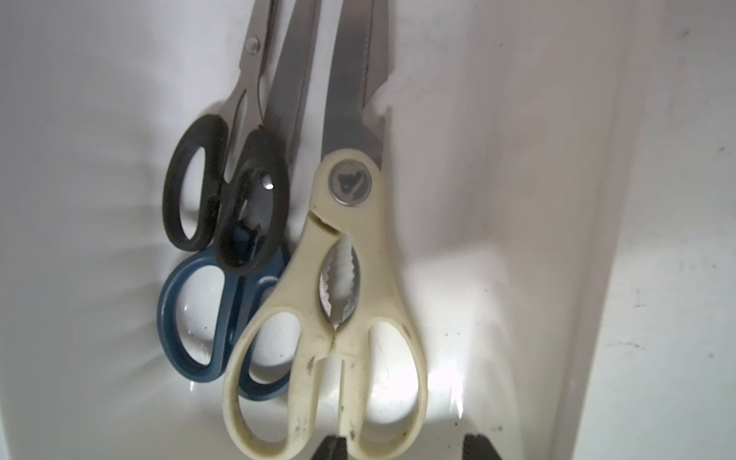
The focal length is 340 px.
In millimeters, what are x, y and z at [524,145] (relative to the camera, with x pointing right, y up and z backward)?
(59, 29, -125)

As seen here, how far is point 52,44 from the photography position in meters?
0.12

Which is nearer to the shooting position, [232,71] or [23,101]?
[23,101]

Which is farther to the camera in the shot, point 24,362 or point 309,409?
point 309,409

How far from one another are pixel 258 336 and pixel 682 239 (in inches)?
7.04

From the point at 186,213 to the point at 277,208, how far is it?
49 millimetres

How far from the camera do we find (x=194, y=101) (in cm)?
15.2

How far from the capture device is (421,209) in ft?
0.45

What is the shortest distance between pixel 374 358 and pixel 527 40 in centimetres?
13.1

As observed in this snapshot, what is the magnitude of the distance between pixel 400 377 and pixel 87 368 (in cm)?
11.6

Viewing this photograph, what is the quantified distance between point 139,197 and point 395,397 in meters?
0.13

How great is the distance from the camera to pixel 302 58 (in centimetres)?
13.6

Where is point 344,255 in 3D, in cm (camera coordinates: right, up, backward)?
(-0.9, -1.0, -14.4)

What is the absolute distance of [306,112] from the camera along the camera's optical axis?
0.14 metres

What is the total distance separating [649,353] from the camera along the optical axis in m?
0.13

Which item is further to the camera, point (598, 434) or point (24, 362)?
point (598, 434)

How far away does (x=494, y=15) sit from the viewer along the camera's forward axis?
0.12 meters

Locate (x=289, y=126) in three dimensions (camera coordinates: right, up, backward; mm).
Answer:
(-29, 37, -138)

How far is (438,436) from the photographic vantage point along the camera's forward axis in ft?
0.49

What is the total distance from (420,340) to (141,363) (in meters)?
0.12

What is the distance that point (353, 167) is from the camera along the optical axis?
130 mm
